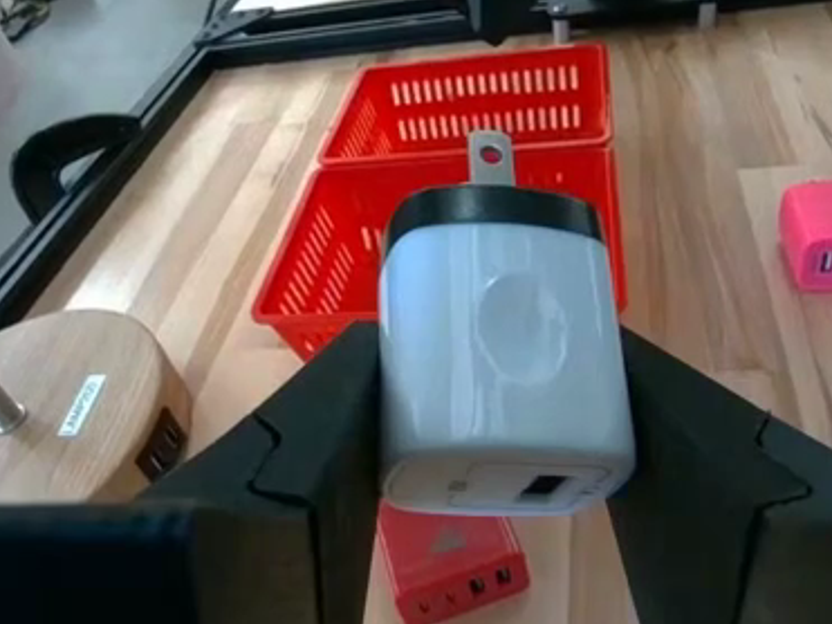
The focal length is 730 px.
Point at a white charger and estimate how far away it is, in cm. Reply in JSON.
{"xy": [510, 443], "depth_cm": 8.2}
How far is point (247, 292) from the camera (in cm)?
41.6
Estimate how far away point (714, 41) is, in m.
0.52
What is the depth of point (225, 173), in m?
0.52
